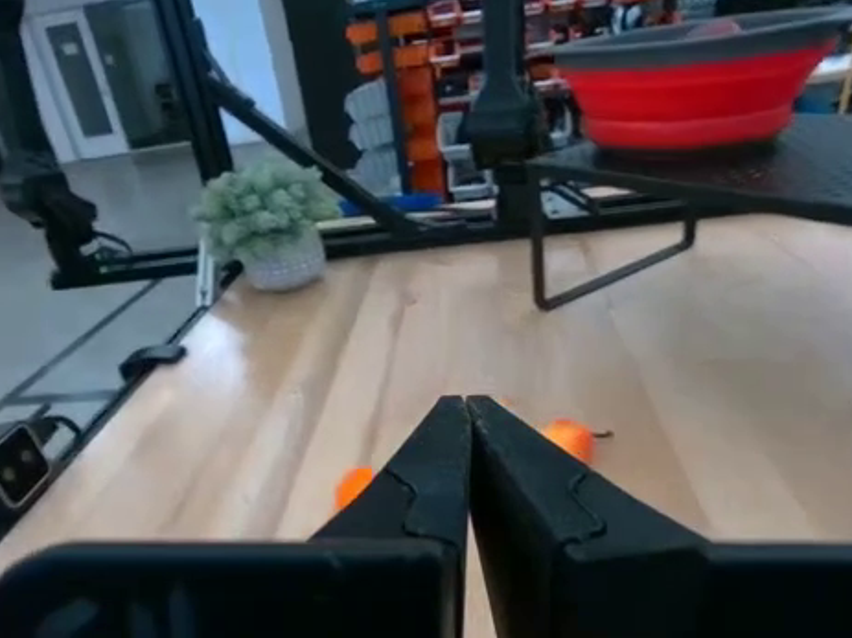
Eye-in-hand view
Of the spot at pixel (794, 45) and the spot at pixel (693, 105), the spot at pixel (794, 45) is higher.
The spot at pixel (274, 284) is 2.1 cm above the table.
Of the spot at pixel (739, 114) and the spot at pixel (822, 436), the spot at pixel (739, 114) is higher.
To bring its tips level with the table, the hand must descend 17.6 cm.
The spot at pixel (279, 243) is 7.1 cm above the table.
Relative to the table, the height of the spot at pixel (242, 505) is 0.0 cm.
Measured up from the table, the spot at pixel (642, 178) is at 13.5 cm.
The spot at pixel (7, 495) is 1.7 cm above the table.
